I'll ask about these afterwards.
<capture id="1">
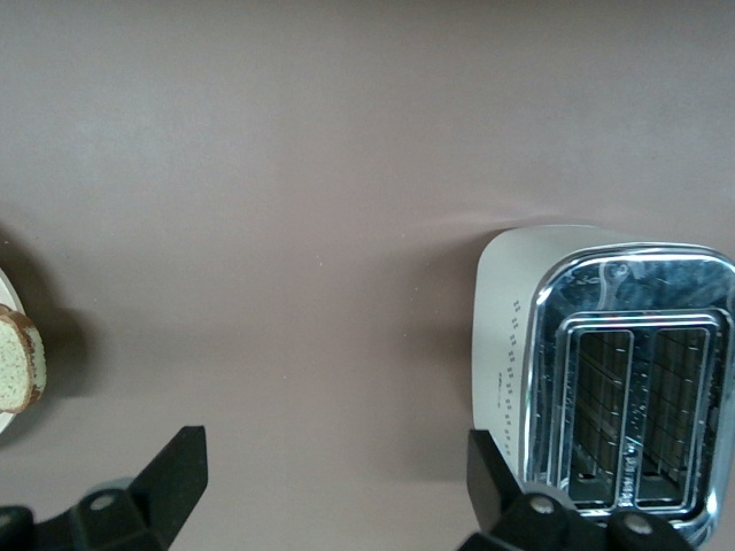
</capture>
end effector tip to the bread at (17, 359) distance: 41.0 cm.
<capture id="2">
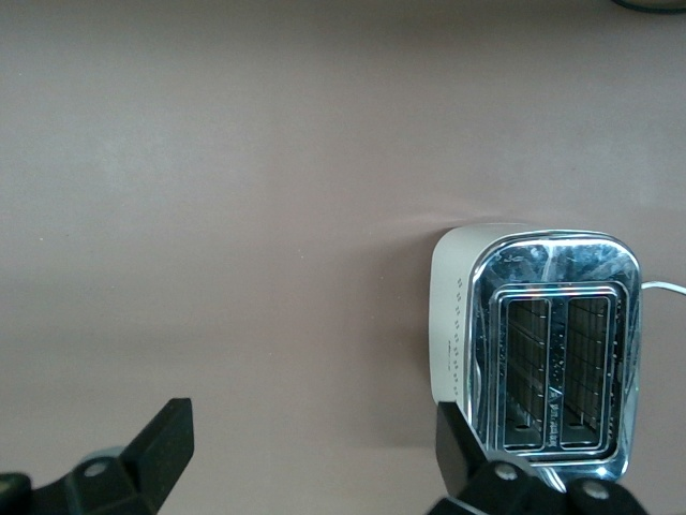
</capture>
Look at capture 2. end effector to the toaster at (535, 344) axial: 20.6 cm.
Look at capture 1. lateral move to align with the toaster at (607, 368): Right 18.6 cm.
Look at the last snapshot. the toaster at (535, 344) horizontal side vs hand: Right.
